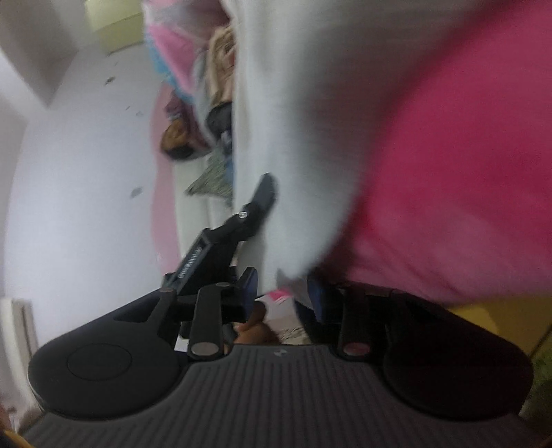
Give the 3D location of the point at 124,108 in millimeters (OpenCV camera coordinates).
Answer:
(-1187, -810, 1576)

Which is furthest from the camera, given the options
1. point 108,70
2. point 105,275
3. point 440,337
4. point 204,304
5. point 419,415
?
point 108,70

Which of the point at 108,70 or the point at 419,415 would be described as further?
the point at 108,70

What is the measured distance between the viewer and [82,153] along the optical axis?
143.6 cm

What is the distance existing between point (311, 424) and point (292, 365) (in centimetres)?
1.7

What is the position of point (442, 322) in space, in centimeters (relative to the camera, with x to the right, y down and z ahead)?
(4.8, 3.2, 6.1)

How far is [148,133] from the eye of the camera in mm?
1518

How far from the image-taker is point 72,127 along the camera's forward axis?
1507 millimetres

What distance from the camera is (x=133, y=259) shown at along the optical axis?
128.8 centimetres

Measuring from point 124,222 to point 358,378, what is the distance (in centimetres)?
159.7

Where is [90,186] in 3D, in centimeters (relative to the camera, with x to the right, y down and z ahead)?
(-126.2, -19.1, 136.6)

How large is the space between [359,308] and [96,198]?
176.3 cm

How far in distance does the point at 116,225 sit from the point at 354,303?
160.3cm

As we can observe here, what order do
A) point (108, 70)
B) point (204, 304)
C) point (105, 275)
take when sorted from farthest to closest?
point (108, 70), point (105, 275), point (204, 304)

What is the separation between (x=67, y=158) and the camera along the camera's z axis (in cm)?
141.8

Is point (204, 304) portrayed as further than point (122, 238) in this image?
No

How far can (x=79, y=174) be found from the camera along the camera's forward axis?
1.39m

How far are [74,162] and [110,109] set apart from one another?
1.644ft

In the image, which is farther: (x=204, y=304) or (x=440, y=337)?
(x=204, y=304)

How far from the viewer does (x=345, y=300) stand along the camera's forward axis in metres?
0.09

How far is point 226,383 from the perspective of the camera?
4.5 cm

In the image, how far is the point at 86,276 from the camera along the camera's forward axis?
122.5cm
